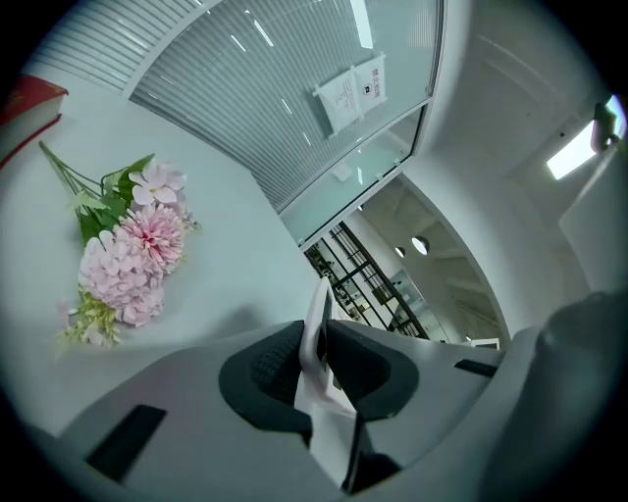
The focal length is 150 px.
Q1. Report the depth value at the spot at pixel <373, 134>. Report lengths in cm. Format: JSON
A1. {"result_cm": 96.7}

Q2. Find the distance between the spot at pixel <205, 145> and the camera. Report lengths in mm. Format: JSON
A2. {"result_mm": 409}

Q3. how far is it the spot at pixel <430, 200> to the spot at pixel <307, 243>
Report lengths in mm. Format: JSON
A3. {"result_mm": 1959}

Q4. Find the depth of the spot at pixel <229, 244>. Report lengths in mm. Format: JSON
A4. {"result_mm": 250}

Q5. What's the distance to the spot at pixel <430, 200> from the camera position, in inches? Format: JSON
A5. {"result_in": 70.5}

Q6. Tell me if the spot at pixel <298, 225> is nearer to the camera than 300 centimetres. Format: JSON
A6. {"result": true}

